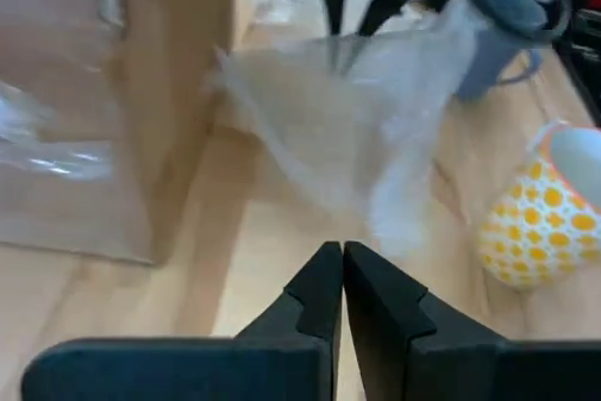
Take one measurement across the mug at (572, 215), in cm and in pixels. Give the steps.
Real span ≈ 8.6 cm
Edge pixels: (537, 137), (594, 261)
Span in the image = √((594 − 537)² + (261 − 137)²) = 136 px
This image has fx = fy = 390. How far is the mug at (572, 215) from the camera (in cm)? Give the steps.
Distance from the camera = focal length × real span ÷ span in the image = 390 × 8.6 ÷ 136 = 24.7 cm
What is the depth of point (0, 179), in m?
0.188
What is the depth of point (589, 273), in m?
0.319
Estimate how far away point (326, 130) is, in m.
0.358
